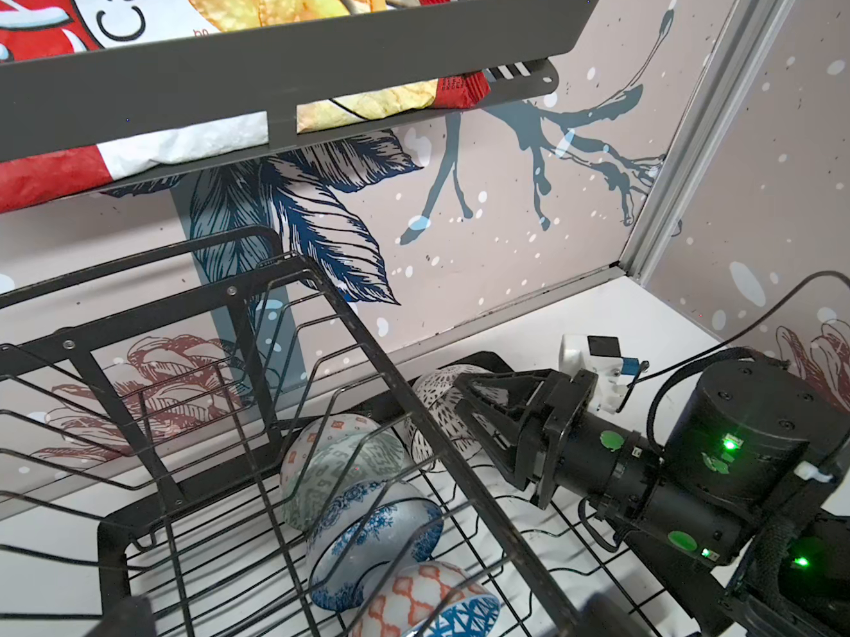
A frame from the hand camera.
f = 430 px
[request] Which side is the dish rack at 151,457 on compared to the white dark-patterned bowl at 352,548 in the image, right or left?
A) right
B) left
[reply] B)
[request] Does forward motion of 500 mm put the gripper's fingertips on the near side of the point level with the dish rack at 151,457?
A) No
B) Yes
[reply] A)
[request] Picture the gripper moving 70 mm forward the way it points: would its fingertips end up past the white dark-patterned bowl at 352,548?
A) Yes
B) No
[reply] B)
